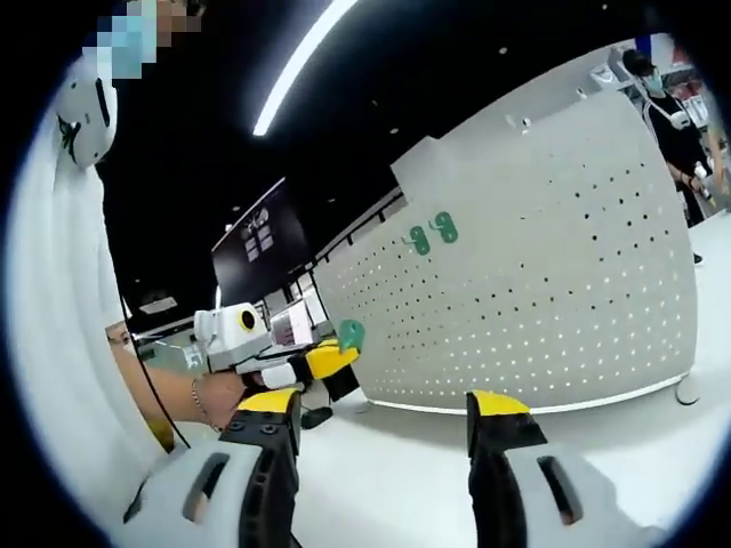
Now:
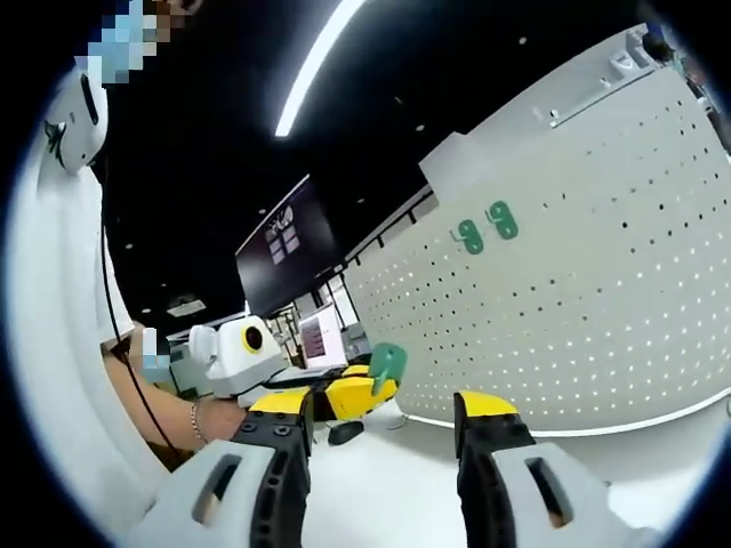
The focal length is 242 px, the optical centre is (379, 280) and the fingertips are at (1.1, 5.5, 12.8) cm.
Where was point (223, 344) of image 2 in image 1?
[224, 324]
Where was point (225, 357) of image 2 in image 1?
[226, 335]
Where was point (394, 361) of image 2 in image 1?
[356, 334]
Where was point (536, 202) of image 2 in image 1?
[477, 210]
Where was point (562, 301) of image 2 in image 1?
[513, 289]
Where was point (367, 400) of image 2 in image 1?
[336, 360]
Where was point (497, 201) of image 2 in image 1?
[442, 211]
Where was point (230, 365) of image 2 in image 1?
[229, 341]
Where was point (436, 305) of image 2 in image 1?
[399, 295]
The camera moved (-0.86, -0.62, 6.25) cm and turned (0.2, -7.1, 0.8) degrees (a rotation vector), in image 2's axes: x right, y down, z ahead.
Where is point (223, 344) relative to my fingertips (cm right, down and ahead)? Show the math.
In image 1: (224, 324)
Lens distortion: too large to triangulate
Depth ≈ 16.3 cm
Right of the camera ≈ -12.8 cm
Down from the camera ≈ 5.2 cm
From the fingertips = (right, down, depth) - fingertips = (-12.8, 5.2, 16.3) - (1.1, 5.5, 12.8) = (-13.9, -0.3, 3.5) cm
Between the fingers? no
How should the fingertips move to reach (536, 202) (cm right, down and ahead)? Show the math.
In image 1: (477, 210)
Lens distortion: too large to triangulate
Depth ≈ 20.8 cm
Right of the camera ≈ 16.6 cm
Down from the camera ≈ -8.2 cm
From the fingertips = (right, down, depth) - fingertips = (16.6, -8.2, 20.8) - (1.1, 5.5, 12.8) = (15.5, -13.7, 8.0) cm
Between the fingers? no
